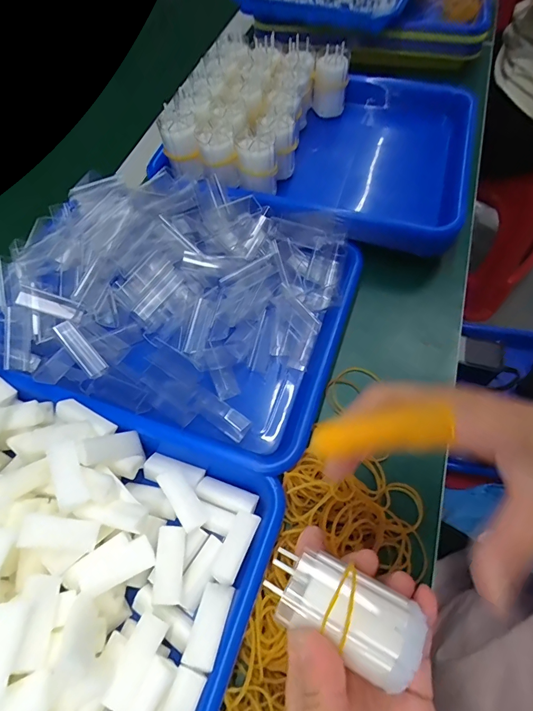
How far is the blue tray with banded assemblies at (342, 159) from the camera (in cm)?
43.0
